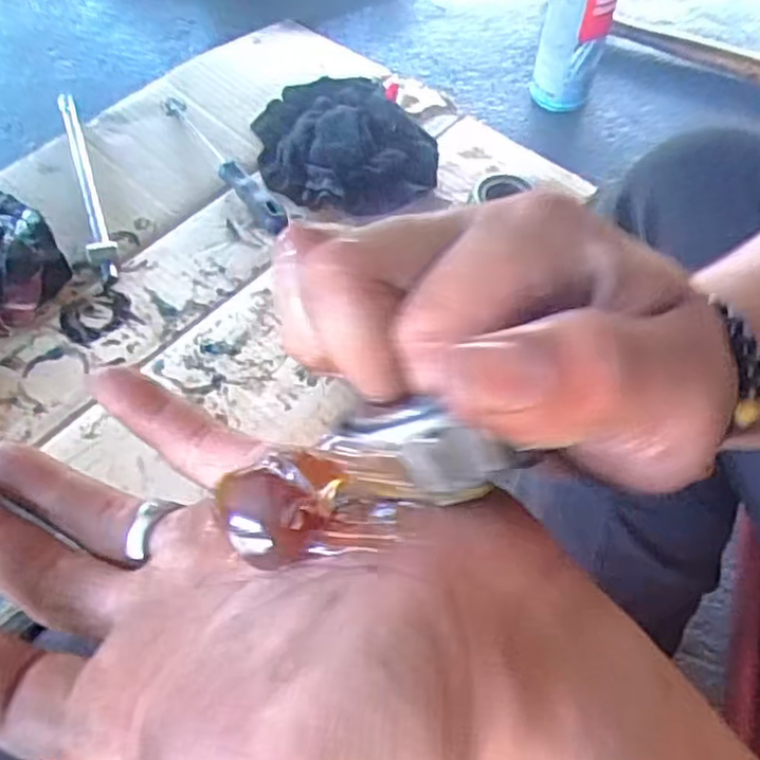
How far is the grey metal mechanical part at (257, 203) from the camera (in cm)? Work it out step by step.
Edge pixels: (221, 163), (282, 230)
Physical size ~ 8.6 cm
Apparent size = sqrt((282 - 221)**2 + (230 - 163)**2) = 91 px
Focal length ~ 740 px
Distance = focal length * physical size / apparent size = 740 * 8.6 / 91 = 69.9 cm
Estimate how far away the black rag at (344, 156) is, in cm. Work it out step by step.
Edge pixels: (257, 157), (438, 157)
Physical size ~ 18.0 cm
Apparent size = 438 - 257 = 181 px
Distance = focal length * physical size / apparent size = 740 * 18.0 / 181 = 73.6 cm
